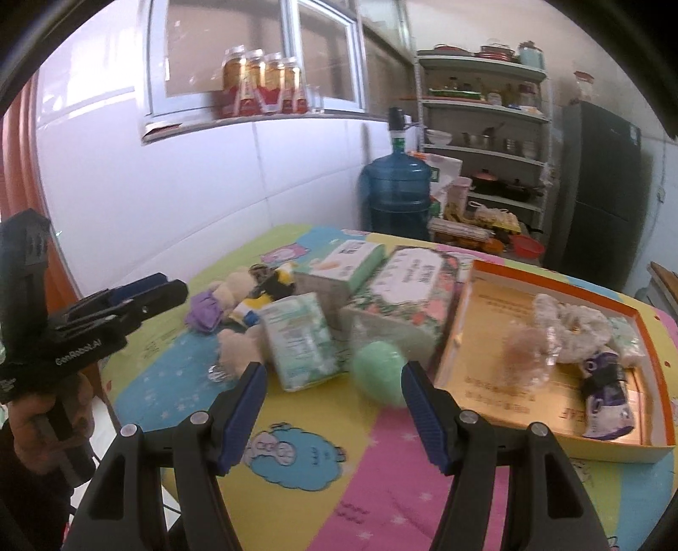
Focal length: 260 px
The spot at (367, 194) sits 41.0in from the camera.
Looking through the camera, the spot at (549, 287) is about 10.2in away.
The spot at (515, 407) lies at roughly 6.5in from the camera.
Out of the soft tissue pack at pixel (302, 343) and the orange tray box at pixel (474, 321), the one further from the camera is the orange tray box.
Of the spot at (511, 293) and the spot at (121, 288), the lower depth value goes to the spot at (121, 288).
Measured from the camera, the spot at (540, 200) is 54.1in away.
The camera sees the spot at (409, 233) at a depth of 40.3in.
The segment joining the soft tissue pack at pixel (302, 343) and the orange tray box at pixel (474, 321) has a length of 7.4in.
